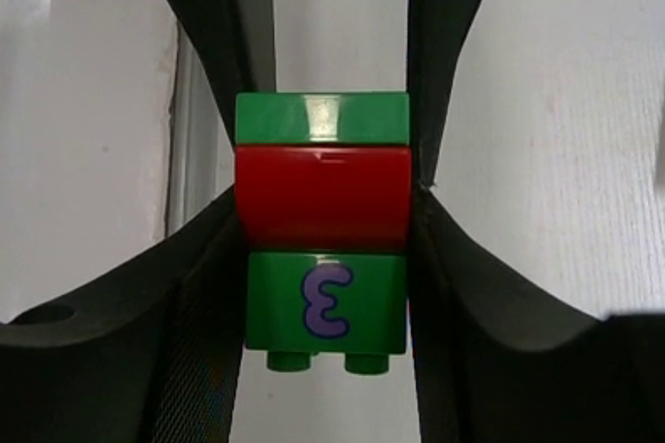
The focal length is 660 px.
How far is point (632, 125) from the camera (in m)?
0.38
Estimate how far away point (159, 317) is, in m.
0.08
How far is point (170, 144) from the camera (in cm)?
43.5
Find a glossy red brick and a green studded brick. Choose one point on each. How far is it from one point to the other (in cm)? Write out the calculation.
Glossy red brick: at (322, 197), depth ~ 12.2 cm
Green studded brick: at (312, 302), depth ~ 12.7 cm
Difference across the image ~ 2.1 cm
Depth difference = 12.7 - 12.2 = 0.5 cm
Straight-line distance = sqrt(difference across the image**2 + depth difference**2) = sqrt(2.1**2 + 0.5**2) = 2.2 cm
